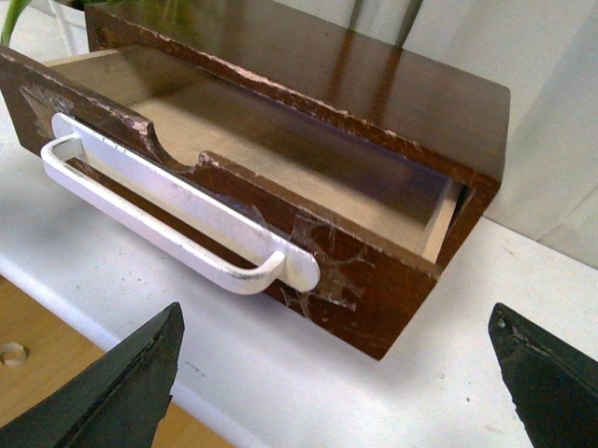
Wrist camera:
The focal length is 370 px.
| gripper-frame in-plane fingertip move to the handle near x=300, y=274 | Left 0.3 inches, then down 2.2 inches |
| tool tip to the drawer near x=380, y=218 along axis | 8.1 inches |
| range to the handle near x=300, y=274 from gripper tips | 4.3 inches |
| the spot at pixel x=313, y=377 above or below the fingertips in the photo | Below |
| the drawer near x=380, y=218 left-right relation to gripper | Right |
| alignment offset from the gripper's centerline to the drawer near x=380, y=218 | Right 2.4 inches, then down 3.3 inches |
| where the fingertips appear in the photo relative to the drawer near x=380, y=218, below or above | Below |
